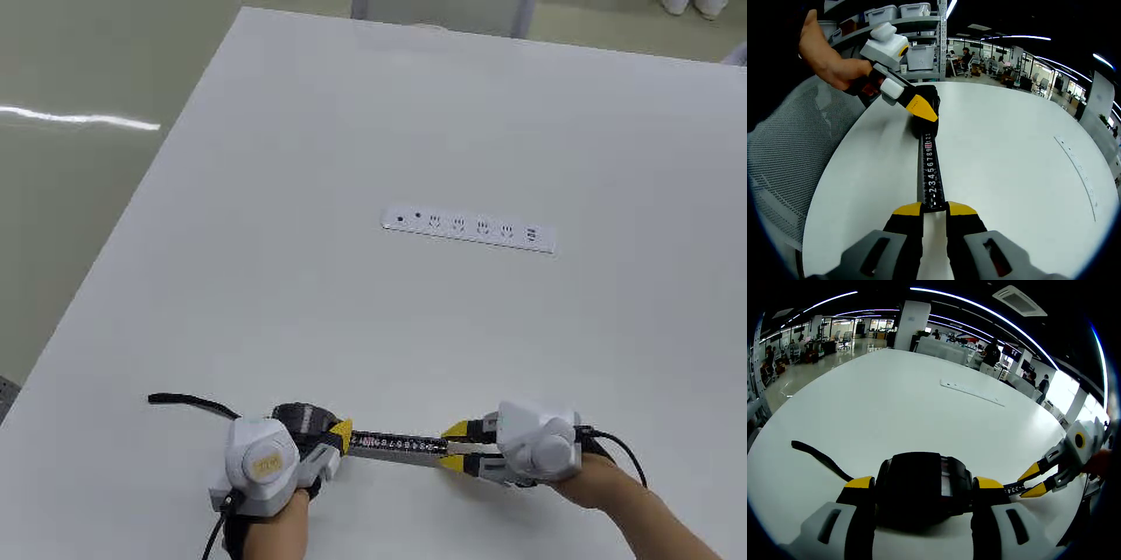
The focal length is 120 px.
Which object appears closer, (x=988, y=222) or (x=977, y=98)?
(x=988, y=222)

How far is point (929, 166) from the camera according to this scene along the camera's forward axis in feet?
0.509

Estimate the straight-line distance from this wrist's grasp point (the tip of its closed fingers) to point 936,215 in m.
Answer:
0.023

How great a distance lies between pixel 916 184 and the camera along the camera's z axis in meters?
0.158

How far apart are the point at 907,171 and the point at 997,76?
535.1 centimetres

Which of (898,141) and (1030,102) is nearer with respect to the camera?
(898,141)

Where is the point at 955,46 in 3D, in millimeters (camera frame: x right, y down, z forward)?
(859, -4286, 4135)

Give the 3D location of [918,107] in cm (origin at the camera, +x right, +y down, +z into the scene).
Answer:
(-2.9, -5.8, 18.8)

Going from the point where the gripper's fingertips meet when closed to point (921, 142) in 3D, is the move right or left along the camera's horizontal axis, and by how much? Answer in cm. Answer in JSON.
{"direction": "left", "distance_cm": 2.6}

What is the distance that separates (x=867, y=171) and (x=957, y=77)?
4473mm

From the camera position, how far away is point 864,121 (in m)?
0.286

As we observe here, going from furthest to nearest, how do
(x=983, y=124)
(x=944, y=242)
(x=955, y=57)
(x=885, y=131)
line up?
(x=955, y=57) → (x=983, y=124) → (x=885, y=131) → (x=944, y=242)

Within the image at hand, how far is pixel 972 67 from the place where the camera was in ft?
13.464

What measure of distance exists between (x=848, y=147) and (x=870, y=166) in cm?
8.5

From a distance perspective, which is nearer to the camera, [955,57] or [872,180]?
[872,180]

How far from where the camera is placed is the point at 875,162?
0.185 m

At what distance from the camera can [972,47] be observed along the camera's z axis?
4.283 meters

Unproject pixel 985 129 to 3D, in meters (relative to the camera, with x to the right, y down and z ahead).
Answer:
(0.106, -0.030, 0.253)

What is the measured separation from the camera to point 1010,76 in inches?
142.94

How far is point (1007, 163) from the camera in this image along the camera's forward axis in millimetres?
182

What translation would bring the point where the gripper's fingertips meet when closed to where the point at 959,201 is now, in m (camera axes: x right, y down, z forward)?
(0.024, 0.010, 0.014)

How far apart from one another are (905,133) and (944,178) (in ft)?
0.420

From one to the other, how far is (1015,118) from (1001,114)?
0.052 metres

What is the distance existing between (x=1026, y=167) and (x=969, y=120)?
165 millimetres

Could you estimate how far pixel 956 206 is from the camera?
0.300ft

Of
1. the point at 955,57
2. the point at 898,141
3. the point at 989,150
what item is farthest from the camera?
the point at 955,57

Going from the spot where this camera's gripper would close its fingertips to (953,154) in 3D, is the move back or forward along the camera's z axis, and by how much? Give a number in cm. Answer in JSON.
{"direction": "forward", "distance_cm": 7.5}
